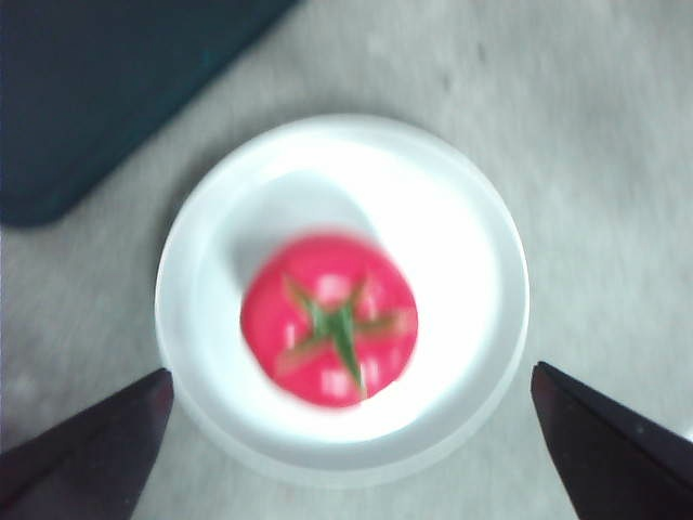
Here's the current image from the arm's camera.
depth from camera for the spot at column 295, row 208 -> roughly 25.0 centimetres
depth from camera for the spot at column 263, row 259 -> roughly 25.2 centimetres
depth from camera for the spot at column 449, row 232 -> roughly 25.9 centimetres
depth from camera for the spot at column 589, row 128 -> roughly 26.4 centimetres
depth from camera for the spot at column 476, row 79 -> roughly 25.4 centimetres
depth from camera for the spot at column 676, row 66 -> roughly 26.5 centimetres
